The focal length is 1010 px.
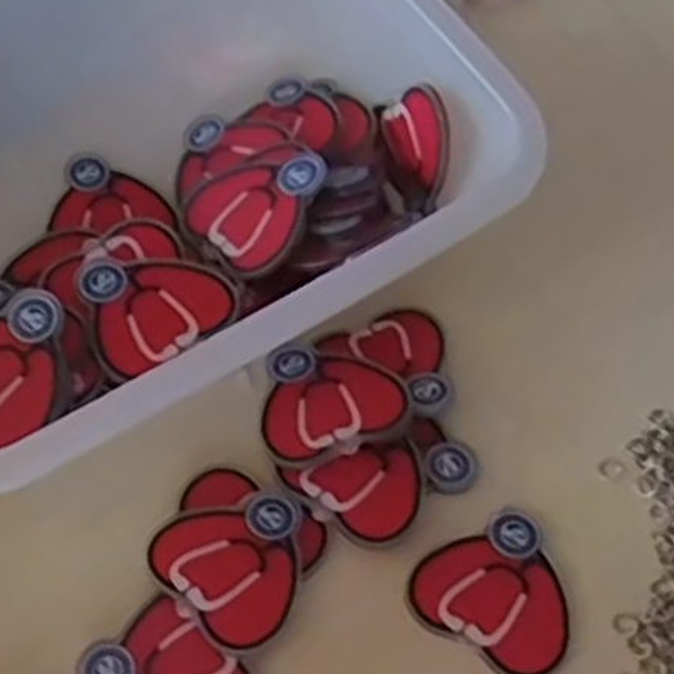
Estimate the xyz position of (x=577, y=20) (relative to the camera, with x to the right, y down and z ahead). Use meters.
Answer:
(0.117, -0.154, 0.507)

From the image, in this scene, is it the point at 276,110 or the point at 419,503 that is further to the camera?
the point at 276,110

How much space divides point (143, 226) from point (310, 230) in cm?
6.1

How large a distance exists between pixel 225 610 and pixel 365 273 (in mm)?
121

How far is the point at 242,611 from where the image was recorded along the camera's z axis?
1.017ft

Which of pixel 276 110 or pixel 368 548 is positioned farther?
pixel 276 110

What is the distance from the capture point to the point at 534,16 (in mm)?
508

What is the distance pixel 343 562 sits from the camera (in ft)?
1.070

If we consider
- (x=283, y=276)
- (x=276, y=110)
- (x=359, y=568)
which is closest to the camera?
(x=359, y=568)

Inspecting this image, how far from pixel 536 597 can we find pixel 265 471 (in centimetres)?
9.8

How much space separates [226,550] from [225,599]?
1.7 cm

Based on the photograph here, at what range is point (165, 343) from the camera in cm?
33.5

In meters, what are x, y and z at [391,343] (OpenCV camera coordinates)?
(0.020, 0.003, 0.374)

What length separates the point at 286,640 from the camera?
31.1 centimetres

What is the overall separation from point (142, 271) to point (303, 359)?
0.217 feet

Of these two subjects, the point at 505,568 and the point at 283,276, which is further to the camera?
the point at 283,276

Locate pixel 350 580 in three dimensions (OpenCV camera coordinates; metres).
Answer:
(0.004, 0.078, 0.323)

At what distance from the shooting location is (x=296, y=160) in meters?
0.374

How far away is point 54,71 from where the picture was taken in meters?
0.398

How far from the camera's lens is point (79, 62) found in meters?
0.403

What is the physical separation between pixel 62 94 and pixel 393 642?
246 mm

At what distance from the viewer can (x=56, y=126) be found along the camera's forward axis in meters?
0.398

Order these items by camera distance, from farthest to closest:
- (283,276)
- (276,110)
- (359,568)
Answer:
(276,110) → (283,276) → (359,568)
